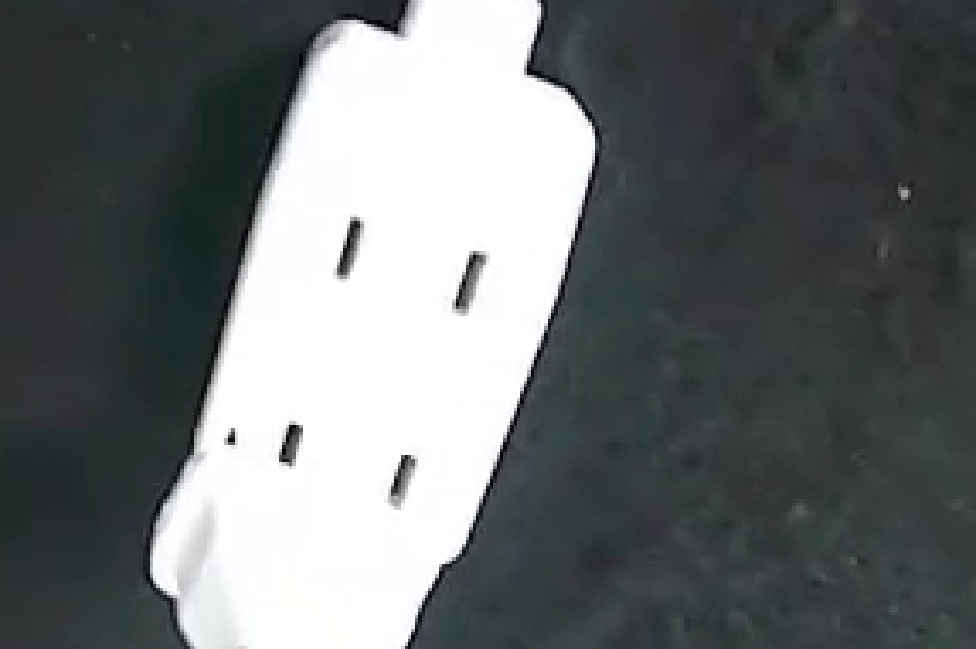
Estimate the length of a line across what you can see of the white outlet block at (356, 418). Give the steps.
Real span ≈ 2.9 cm
Endpoints: (214, 371), (495, 464)
Apparent span = sqrt((495 - 214)^2 + (464 - 371)^2) = 296 px
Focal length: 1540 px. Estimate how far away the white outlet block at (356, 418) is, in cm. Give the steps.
Distance from the camera = focal length * real span / apparent span = 1540 * 2.9 / 296 = 15.1 cm
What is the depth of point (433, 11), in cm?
14.5
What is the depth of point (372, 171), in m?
0.143
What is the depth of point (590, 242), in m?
0.165
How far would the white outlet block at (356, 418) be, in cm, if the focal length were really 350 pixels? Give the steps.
Distance from the camera = focal length * real span / apparent span = 350 * 2.9 / 296 = 3.4 cm
